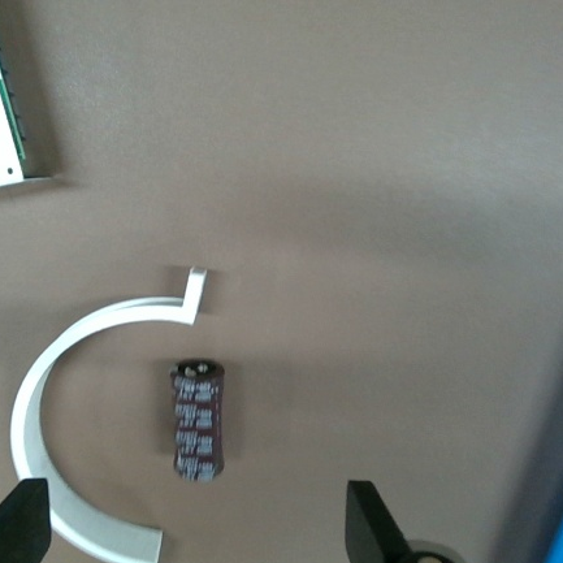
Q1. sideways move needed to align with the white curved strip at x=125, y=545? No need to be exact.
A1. Left: 2 inches.

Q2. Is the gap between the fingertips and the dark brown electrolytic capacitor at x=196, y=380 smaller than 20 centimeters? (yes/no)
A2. Yes.

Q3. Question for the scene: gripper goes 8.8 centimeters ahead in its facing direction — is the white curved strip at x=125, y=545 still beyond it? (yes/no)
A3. Yes.

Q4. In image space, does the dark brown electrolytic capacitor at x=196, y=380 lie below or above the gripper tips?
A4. Above.

